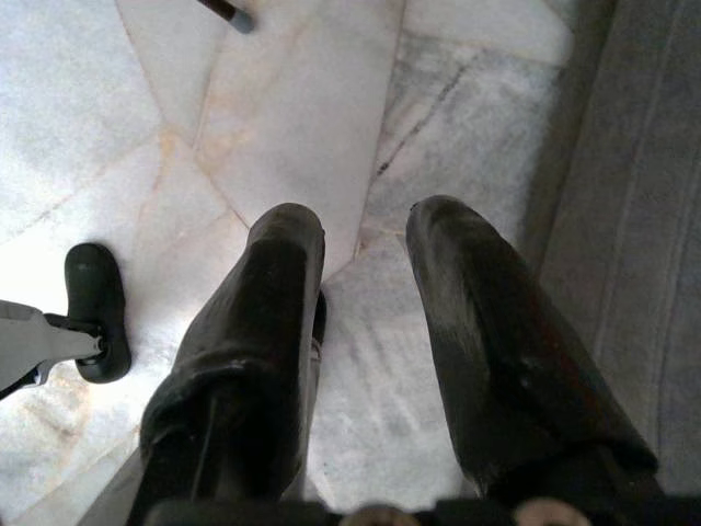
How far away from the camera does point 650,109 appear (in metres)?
0.356

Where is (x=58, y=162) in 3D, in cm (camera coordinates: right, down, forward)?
(-40.7, -13.2, 63.3)

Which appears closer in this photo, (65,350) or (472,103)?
(65,350)

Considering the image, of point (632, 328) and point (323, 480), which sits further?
point (323, 480)

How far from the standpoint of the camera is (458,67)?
672 mm

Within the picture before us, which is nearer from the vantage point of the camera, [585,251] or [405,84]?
[585,251]

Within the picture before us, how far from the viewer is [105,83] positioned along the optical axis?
633 millimetres

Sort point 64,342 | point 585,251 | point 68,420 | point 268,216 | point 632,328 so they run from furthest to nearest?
point 68,420
point 64,342
point 585,251
point 632,328
point 268,216

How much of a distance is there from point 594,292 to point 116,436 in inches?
25.90

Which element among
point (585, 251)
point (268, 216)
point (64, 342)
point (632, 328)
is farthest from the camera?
point (64, 342)

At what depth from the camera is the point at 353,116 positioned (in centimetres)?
65.9

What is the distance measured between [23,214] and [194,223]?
0.783ft

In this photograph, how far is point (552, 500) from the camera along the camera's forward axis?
0.218 ft

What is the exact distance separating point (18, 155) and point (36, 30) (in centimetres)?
17.5

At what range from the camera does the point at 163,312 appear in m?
0.650

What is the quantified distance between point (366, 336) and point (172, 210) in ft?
1.105

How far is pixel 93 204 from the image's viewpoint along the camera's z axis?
2.093ft

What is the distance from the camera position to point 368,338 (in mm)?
673

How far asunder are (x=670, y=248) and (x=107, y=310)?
632 millimetres

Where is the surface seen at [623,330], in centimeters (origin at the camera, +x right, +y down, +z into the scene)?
(20.2, 5.4, 32.4)

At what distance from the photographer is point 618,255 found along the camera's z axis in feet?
1.125

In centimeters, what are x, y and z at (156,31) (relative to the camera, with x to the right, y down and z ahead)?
(-27.0, -31.9, 63.4)

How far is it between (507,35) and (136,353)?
72.9cm
